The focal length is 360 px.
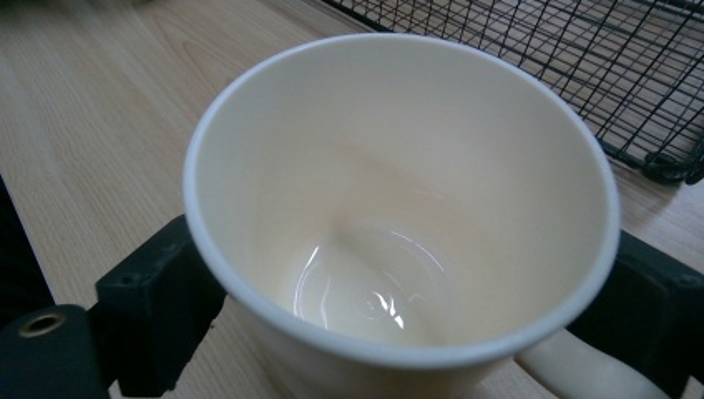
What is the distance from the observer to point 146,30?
0.27 meters

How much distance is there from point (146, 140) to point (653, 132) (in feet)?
0.93

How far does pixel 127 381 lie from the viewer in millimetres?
64

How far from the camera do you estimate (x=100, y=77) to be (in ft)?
0.77

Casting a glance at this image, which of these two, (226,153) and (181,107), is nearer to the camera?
(226,153)

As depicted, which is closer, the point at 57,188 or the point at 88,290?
the point at 88,290

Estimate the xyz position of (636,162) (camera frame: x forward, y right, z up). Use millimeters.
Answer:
(184, 146, 19)

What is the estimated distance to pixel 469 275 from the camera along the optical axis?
0.356ft

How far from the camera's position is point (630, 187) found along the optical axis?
0.591 ft

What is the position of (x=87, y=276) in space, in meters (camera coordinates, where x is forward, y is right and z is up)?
(0.151, -0.112, -0.033)

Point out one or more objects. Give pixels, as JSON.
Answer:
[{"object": "basket", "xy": [598, 75]}, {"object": "mug", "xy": [399, 192]}]

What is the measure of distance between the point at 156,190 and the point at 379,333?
132 millimetres

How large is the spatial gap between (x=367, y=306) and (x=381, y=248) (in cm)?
2.3

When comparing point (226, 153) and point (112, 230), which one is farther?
point (112, 230)

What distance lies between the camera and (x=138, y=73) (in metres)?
0.23

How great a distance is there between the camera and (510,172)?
0.09 metres

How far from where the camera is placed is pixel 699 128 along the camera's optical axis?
0.20 meters

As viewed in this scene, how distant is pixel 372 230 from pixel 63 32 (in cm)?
28.9
